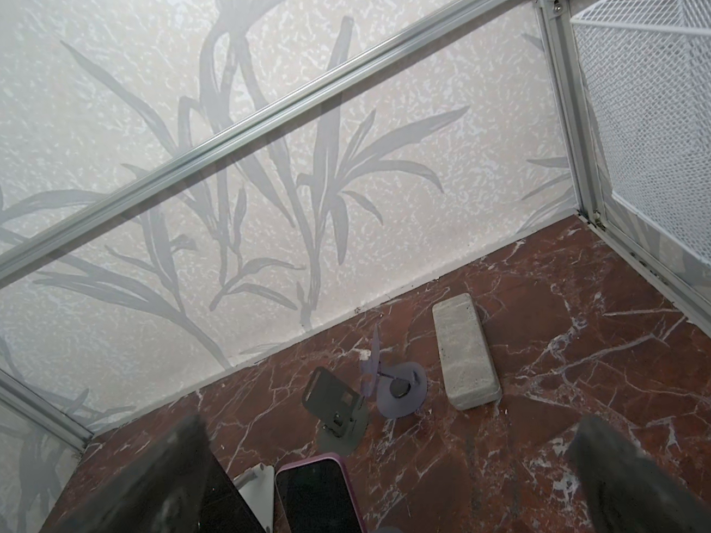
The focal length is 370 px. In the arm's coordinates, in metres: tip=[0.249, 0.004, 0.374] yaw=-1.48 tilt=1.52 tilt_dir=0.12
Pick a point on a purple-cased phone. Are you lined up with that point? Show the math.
Purple-cased phone: pixel (325, 457)
Spot straight below the gripper: below the picture
Error right in the picture ≈ -0.165 m
Error up in the picture ≈ 0.132 m
Picture right, in the arm's axes = (cos(yaw), sin(yaw)) = (cos(-1.48), sin(-1.48)) = (0.091, -0.996)
Picture up, in the arm's axes = (-sin(yaw), cos(yaw)) = (0.996, 0.091)
Move = error right × picture right + error up × picture up = -0.165 × (0.091, -0.996) + 0.132 × (0.996, 0.091) = (0.116, 0.176) m
Target = tip + move = (0.249, 0.004) + (0.116, 0.176) = (0.365, 0.180) m
Length of the move = √(0.116² + 0.176²) = 0.211 m
Lined up (within 0.02 m)? 0.211 ≥ 0.02, so no
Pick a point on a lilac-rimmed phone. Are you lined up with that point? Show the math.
Lilac-rimmed phone: pixel (314, 488)
Spot straight below the gripper: below the picture
Error right in the picture ≈ -0.183 m
Error up in the picture ≈ 0.119 m
Picture right, in the arm's axes = (cos(yaw), sin(yaw)) = (cos(-1.48), sin(-1.48)) = (0.091, -0.996)
Picture up, in the arm's axes = (-sin(yaw), cos(yaw)) = (0.996, 0.091)
Move = error right × picture right + error up × picture up = -0.183 × (0.091, -0.996) + 0.119 × (0.996, 0.091) = (0.102, 0.193) m
Target = tip + move = (0.249, 0.004) + (0.102, 0.193) = (0.351, 0.197) m
Length of the move = √(0.102² + 0.193²) = 0.218 m
Lined up (within 0.02 m)? 0.218 ≥ 0.02, so no
